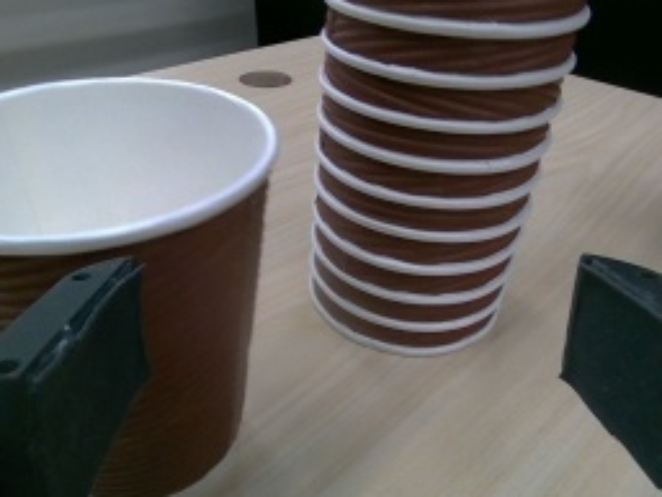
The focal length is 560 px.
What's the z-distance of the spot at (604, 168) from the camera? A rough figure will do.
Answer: About 15 in
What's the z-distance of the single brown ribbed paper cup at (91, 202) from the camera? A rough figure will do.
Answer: About 7 in
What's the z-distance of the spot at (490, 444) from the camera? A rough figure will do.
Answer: About 8 in
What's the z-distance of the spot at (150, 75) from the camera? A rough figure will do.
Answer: About 20 in
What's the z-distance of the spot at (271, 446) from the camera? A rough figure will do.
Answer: About 8 in
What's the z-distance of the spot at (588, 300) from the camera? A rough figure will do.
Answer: About 3 in
